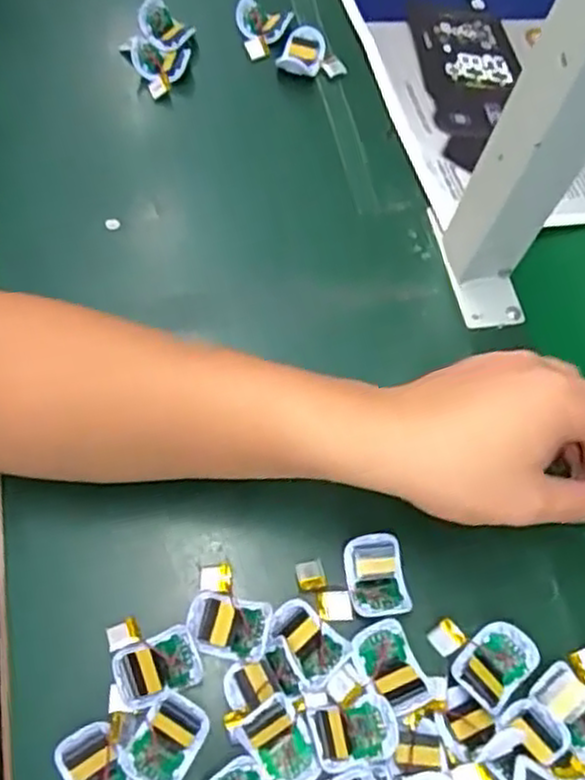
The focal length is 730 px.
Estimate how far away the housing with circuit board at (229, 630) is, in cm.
37.4
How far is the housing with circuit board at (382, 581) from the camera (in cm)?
38.6
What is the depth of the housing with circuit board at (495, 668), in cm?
37.2
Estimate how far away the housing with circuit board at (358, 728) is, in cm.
35.2
